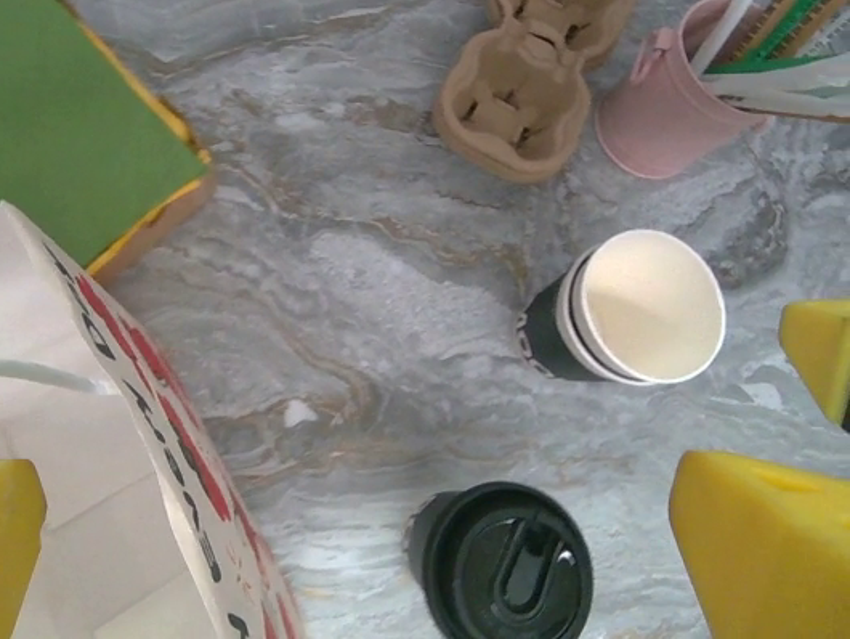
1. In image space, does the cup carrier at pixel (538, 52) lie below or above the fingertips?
above
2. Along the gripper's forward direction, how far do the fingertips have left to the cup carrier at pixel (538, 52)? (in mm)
approx. 422 mm
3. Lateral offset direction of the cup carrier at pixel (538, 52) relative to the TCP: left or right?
right
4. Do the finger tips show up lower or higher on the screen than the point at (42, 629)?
higher
